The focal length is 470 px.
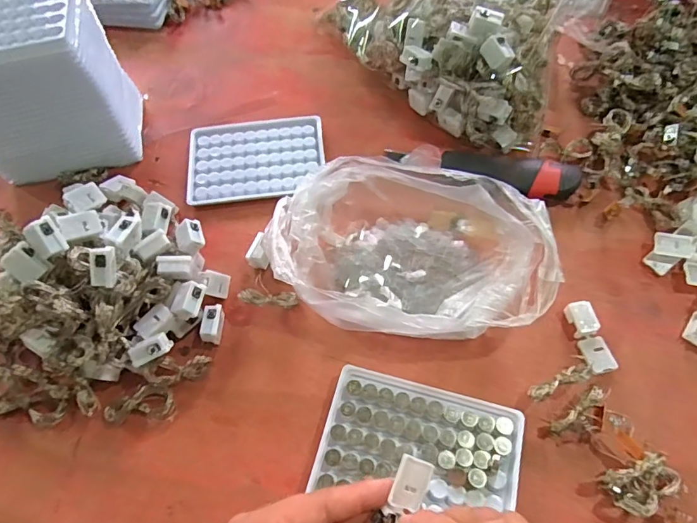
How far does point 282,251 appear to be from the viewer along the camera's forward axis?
34.9cm

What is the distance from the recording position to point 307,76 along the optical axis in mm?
520

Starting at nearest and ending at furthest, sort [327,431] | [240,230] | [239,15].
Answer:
[327,431] → [240,230] → [239,15]

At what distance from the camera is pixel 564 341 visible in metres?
0.363

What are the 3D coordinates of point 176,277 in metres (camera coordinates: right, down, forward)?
(-0.135, 0.012, 0.368)

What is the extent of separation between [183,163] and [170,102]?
9.6 cm

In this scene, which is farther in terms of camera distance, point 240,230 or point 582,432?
point 240,230

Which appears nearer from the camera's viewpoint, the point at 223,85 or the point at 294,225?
the point at 294,225

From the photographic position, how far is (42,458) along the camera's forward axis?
33.3cm

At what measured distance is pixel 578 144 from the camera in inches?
17.54

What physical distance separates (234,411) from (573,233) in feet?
1.046

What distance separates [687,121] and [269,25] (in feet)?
1.498

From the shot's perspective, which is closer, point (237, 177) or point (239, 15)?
point (237, 177)

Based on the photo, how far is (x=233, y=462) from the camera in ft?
1.077

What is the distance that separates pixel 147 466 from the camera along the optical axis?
0.328 m

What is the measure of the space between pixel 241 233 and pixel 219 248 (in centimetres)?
2.5

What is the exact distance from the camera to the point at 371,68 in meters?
0.496

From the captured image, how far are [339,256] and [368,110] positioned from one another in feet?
0.595

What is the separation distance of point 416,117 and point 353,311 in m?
0.239

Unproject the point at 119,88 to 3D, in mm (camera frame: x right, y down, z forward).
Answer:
(-219, -165, 451)

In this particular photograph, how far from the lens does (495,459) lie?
0.997ft

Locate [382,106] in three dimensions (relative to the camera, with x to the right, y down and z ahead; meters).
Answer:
(0.035, -0.163, 0.494)

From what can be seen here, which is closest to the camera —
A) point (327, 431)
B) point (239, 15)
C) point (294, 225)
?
point (327, 431)
